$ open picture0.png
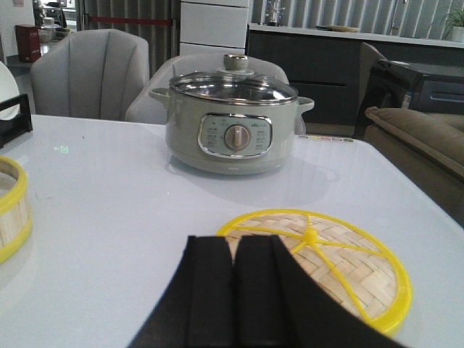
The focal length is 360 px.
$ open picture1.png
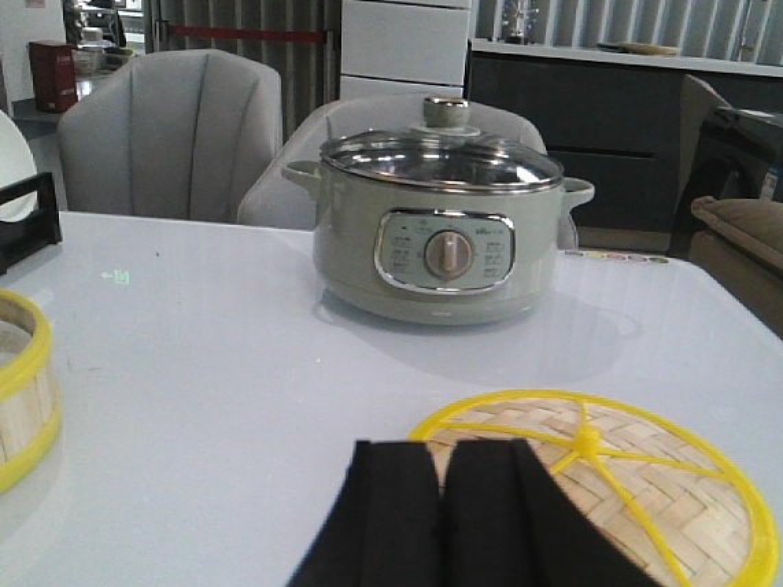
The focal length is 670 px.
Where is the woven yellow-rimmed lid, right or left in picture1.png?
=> right
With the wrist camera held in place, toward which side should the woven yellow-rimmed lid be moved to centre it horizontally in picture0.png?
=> left
